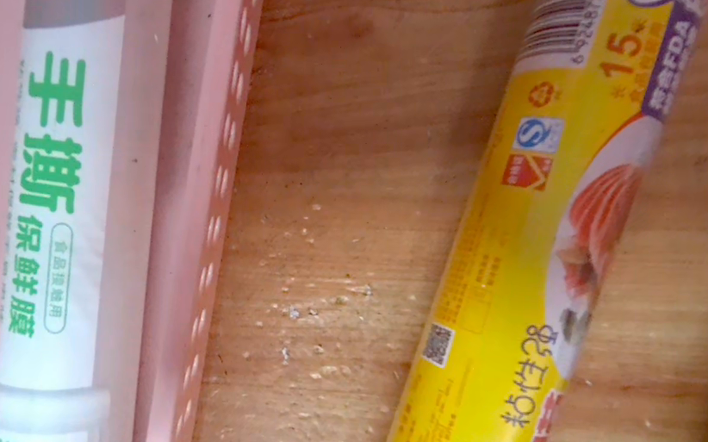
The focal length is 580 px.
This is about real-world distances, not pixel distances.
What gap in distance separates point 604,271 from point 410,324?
0.060 metres

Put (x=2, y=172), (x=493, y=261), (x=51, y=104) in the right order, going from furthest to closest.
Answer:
(x=2, y=172), (x=493, y=261), (x=51, y=104)

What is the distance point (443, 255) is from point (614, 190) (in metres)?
0.054

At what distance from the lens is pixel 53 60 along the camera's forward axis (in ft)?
0.488

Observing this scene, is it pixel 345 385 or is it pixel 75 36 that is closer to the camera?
pixel 75 36

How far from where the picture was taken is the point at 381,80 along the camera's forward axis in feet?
0.701

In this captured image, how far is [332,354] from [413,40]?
10.5 centimetres

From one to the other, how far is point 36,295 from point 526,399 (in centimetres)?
13.9

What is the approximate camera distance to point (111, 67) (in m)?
0.154

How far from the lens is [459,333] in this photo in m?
0.181

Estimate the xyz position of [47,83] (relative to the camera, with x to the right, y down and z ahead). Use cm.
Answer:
(-8.6, -3.7, 15.0)

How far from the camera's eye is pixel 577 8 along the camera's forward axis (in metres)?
0.182

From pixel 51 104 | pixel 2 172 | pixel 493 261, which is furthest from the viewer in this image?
pixel 2 172

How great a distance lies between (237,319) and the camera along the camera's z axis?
211 millimetres

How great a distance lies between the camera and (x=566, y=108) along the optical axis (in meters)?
0.179

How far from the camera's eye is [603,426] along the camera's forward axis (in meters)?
0.215

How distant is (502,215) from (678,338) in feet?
0.252

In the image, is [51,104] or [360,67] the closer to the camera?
[51,104]

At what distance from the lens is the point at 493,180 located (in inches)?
7.35

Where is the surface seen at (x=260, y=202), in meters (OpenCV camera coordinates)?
(-0.035, -0.007, 0.211)

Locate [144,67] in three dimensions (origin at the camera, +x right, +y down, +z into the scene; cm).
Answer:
(-5.9, -4.1, 15.6)

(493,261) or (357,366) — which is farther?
(357,366)

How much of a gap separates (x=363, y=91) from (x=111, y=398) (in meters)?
0.129
